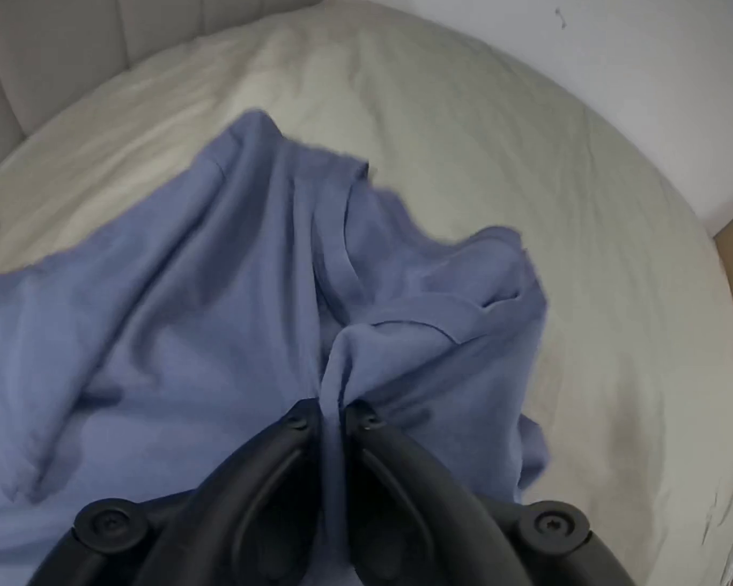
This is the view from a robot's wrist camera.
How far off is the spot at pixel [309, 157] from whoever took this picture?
The spot at pixel [309, 157] sits about 0.191m away.

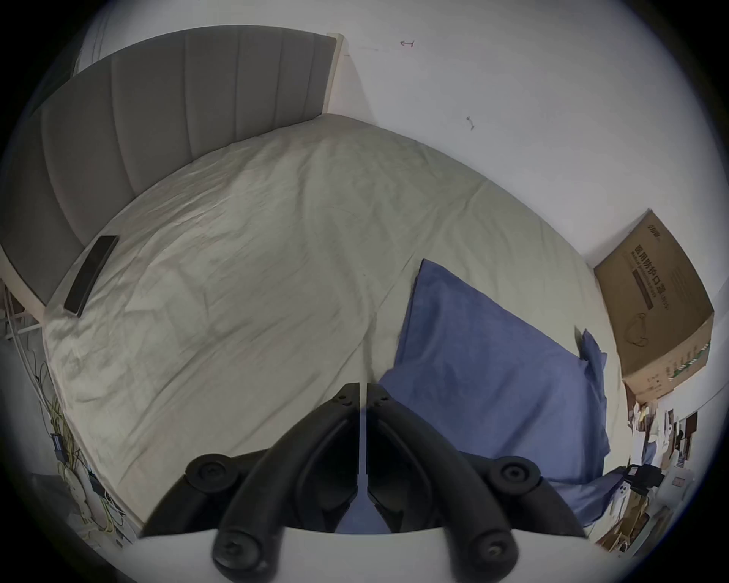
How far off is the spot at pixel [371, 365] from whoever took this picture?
The spot at pixel [371, 365] sits about 0.209m away.

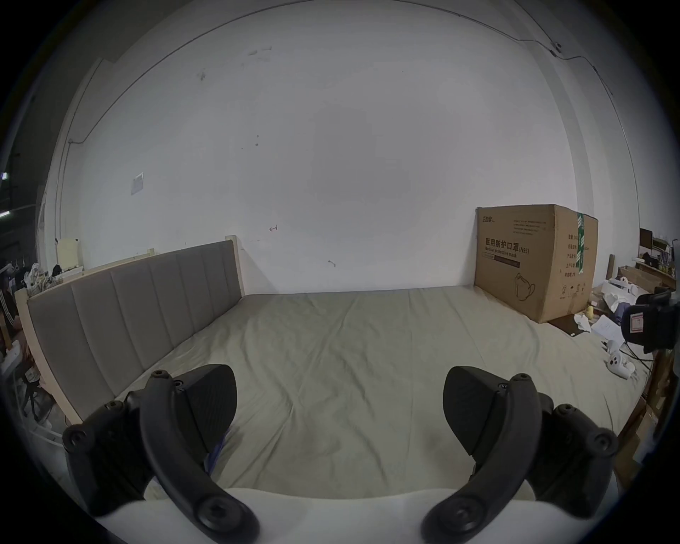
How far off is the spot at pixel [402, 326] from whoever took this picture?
The spot at pixel [402, 326] sits about 0.715m away.

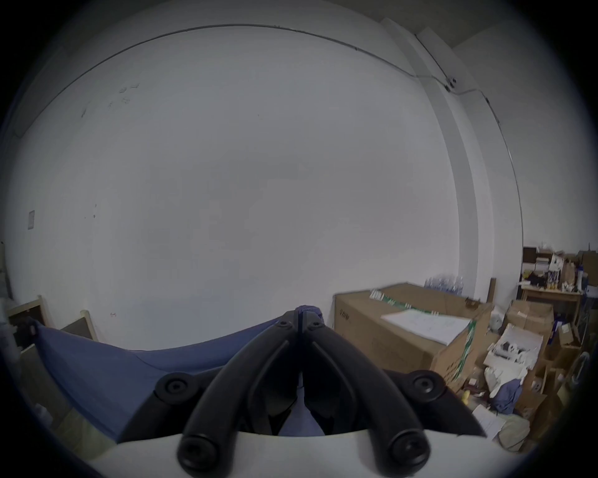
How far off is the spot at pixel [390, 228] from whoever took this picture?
The spot at pixel [390, 228] sits about 0.983m away.

